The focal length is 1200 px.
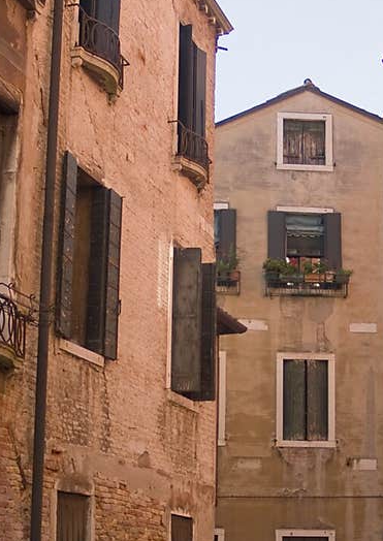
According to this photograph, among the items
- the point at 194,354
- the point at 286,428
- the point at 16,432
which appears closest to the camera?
the point at 16,432

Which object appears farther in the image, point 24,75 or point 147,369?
point 147,369

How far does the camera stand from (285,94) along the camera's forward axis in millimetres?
23726

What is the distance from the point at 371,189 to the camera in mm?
23098

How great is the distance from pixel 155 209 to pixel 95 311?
230 centimetres

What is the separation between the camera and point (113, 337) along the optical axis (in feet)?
38.2

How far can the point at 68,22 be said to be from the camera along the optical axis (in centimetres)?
1137

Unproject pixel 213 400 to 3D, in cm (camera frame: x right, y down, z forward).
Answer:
(26, 155, 1427)

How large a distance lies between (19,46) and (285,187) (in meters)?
13.2

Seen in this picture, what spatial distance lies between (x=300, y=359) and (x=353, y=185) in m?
3.63

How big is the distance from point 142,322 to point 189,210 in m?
2.32

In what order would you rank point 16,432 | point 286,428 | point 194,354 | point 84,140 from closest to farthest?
point 16,432 → point 84,140 → point 194,354 → point 286,428

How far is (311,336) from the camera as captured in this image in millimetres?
22169

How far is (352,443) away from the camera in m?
21.5

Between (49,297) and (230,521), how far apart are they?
1183 cm

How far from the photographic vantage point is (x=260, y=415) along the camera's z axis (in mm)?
21697

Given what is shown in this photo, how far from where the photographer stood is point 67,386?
35.0ft

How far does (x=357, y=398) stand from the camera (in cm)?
2178

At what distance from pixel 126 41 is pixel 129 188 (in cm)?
157

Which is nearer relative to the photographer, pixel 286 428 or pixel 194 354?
pixel 194 354

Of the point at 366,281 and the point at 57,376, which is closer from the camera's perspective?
the point at 57,376

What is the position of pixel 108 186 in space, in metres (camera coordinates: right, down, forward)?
(-0.81, -0.82, 11.98)

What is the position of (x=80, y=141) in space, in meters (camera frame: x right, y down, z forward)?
(-1.04, -1.19, 11.41)
